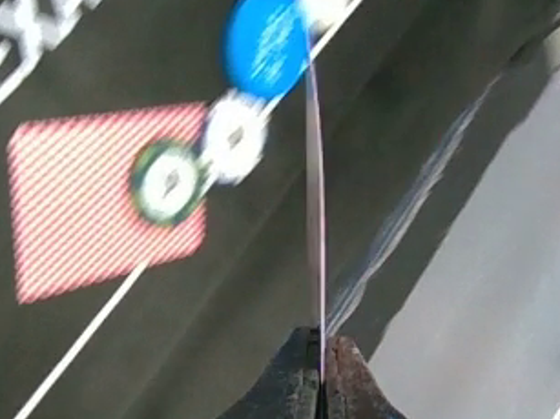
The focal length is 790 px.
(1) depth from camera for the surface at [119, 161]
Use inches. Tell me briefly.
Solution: Along the camera's viewing axis, the surface at [119, 161] is 12.3 inches out.
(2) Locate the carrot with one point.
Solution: I don't see any carrot in this image.
